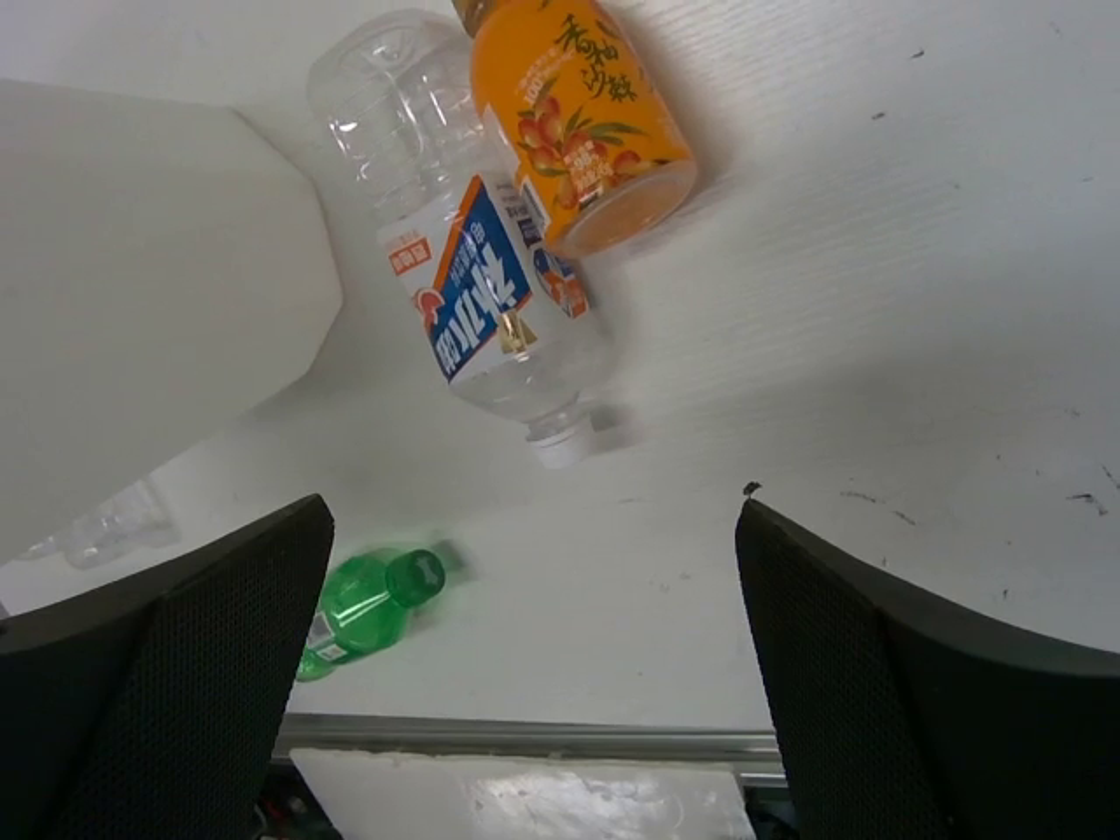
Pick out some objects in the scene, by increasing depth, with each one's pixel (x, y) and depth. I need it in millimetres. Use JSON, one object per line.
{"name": "orange plastic bottle", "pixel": [580, 125], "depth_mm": 229}
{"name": "clear plastic bottle", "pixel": [510, 329], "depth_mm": 277}
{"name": "green plastic bottle", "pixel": [366, 602], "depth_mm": 414}

